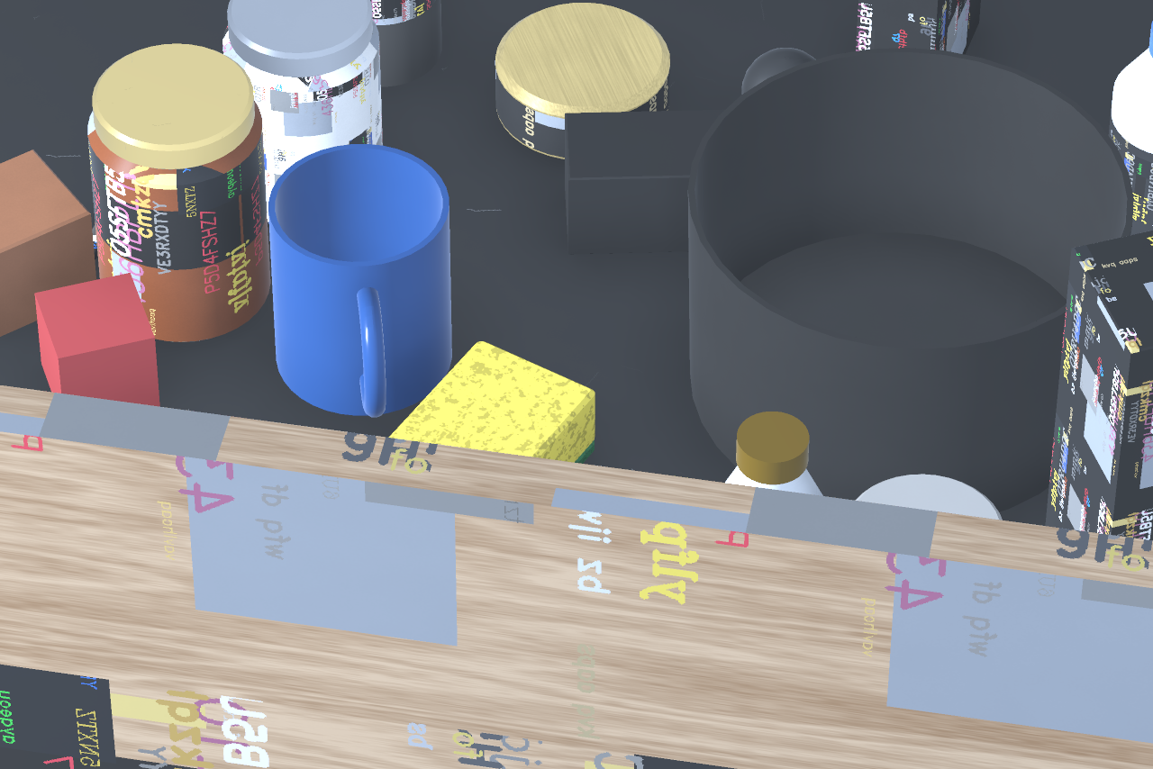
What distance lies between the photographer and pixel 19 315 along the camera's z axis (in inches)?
96.56

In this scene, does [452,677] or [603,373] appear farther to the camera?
[603,373]

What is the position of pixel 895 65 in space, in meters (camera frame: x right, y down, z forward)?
(0.148, -0.148, 2.432)

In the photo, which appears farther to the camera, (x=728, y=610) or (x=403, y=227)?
(x=403, y=227)

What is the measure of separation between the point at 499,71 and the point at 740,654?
36.50 inches

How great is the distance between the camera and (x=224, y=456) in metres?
1.634

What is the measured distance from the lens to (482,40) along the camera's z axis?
8.553 feet

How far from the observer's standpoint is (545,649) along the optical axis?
1.665 m

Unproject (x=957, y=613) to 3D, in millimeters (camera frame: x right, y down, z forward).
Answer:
(117, 71, 1619)

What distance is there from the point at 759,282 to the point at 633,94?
4.67 inches

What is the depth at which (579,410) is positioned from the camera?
2370 mm

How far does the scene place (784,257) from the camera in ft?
8.168

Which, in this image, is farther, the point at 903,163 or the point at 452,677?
the point at 903,163

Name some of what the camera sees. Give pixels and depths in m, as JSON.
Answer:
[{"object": "can", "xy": [576, 70], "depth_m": 2.538}, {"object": "jar", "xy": [181, 188], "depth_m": 2.378}]

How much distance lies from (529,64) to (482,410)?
24.2 cm

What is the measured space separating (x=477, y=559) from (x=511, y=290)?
84.3 cm

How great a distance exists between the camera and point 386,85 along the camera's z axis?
2.581 metres

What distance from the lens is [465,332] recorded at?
96.79 inches
